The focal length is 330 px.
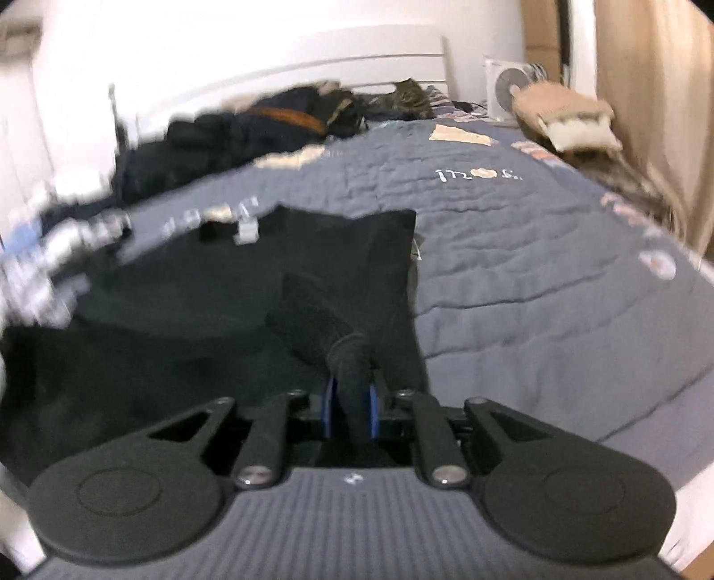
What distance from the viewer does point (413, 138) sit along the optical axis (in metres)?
0.890

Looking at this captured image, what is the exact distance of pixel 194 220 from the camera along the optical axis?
592mm

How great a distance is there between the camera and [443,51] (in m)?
1.416

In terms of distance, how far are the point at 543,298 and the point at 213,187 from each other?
760 millimetres

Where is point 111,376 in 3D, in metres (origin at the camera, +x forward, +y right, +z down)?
(0.225, -0.206, 0.065)

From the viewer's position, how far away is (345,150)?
0.850m

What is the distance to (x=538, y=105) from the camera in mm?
1088

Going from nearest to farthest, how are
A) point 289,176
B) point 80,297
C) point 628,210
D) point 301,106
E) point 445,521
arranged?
point 445,521 < point 80,297 < point 628,210 < point 289,176 < point 301,106

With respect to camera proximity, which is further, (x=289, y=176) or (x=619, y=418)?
(x=289, y=176)

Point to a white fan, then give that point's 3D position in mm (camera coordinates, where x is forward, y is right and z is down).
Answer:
(509,84), at (1282, 793, -1091)

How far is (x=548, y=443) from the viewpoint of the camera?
2.36 inches

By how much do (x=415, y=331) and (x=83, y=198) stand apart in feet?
3.321

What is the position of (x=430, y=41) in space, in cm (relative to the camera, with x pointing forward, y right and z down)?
(135.1, 42.2, -139.8)

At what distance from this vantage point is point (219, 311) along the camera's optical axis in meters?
0.301

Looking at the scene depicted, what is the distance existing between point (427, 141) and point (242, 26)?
137.4cm

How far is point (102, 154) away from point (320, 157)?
1.915 metres

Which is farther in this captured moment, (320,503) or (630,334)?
(630,334)

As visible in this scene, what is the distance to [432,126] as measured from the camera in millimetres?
1008

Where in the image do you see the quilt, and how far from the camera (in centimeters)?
(535,290), 31.1 centimeters
